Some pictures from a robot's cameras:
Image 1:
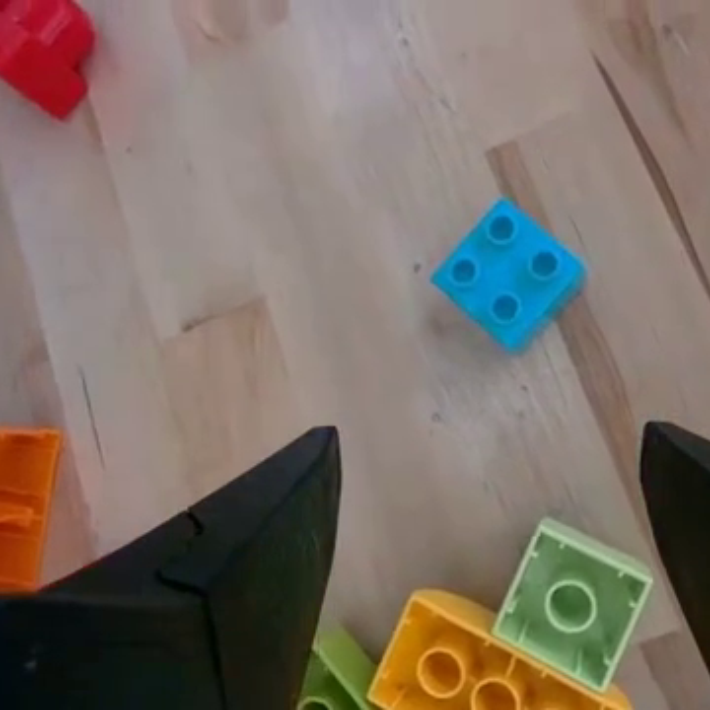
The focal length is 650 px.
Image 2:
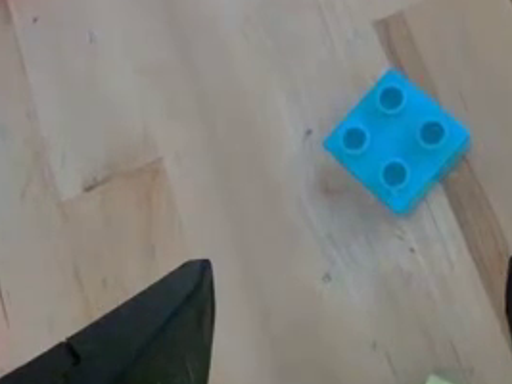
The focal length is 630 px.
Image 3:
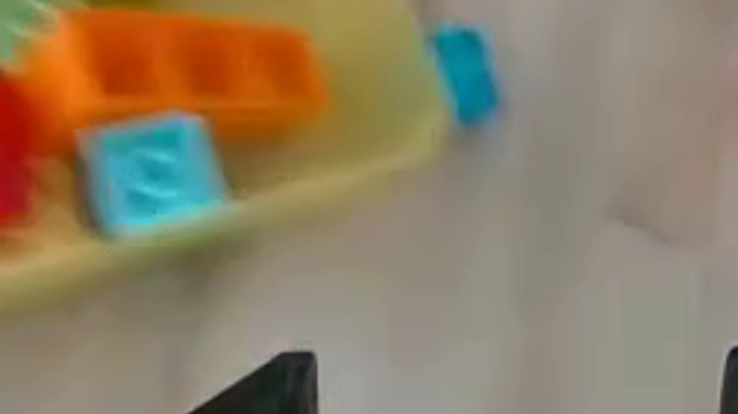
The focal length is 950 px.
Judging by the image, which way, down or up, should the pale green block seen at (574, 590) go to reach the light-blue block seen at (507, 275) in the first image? up
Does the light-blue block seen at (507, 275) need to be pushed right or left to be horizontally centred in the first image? left
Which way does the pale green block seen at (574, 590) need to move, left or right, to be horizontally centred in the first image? left
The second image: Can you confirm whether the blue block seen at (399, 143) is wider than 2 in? no
